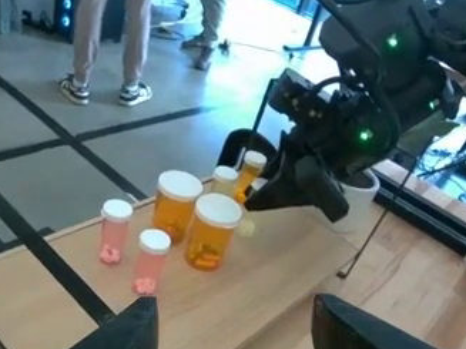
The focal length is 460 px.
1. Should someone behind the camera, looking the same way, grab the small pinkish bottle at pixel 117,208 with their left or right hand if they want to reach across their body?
right
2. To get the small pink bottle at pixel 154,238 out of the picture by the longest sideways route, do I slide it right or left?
right
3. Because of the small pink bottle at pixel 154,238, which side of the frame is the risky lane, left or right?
left
